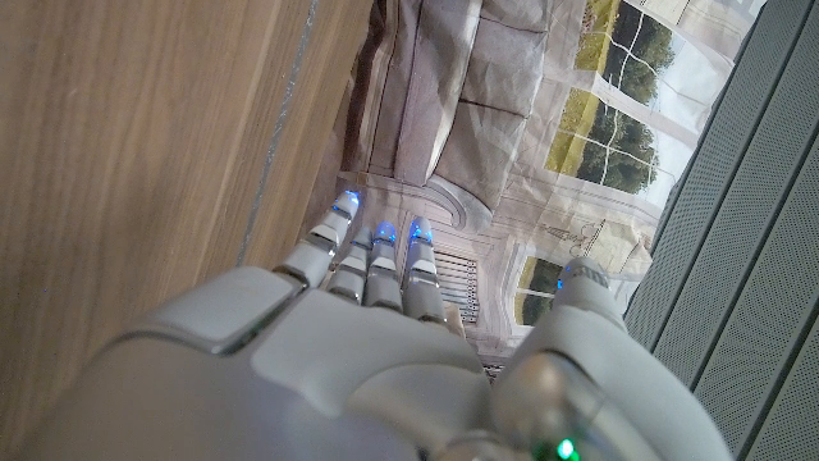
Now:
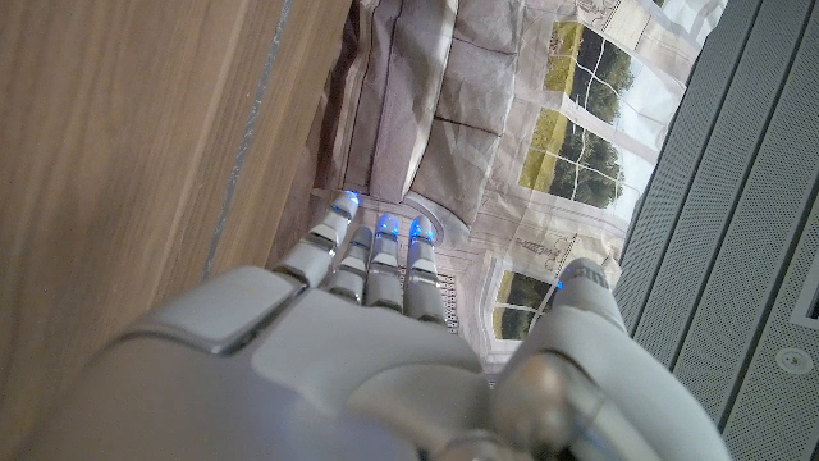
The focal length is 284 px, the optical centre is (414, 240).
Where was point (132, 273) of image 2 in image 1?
[186, 237]
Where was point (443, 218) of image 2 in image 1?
[466, 202]
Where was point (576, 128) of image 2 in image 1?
[608, 109]
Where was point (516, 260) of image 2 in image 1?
[539, 246]
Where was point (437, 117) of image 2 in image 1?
[461, 99]
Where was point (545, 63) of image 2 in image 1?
[577, 41]
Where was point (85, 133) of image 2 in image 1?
[152, 105]
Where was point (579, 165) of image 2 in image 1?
[609, 149]
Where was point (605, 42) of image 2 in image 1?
[644, 17]
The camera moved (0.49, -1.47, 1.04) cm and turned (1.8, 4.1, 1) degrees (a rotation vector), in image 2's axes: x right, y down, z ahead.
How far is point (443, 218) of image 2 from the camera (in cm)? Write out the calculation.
Match in image 1: (466, 202)
Lens distortion: small
With the camera's turn undone = (466, 202) rotated by (-1.8, -4.1, -1) degrees = (444, 211)
Shift in y = 211 - 218 = -7 px, too small to triangulate
Depth by eye: about 64.6 cm
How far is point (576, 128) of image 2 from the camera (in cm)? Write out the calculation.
Match in image 1: (608, 109)
Lens distortion: small, but non-square pixels can throw off triangulation
Depth by eye: about 60.9 cm
